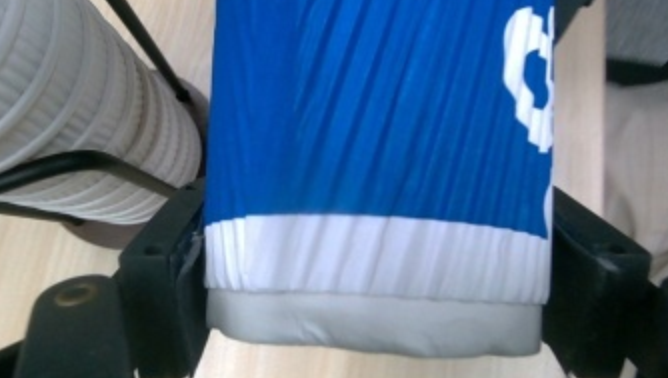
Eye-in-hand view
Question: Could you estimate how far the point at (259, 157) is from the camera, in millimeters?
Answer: 63 mm

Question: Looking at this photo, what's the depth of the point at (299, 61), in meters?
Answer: 0.062 m

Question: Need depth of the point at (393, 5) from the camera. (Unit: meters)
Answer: 0.061 m

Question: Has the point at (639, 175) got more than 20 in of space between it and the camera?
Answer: no

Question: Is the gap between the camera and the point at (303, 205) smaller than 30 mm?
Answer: no

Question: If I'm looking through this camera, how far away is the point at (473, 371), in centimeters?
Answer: 24.4 cm

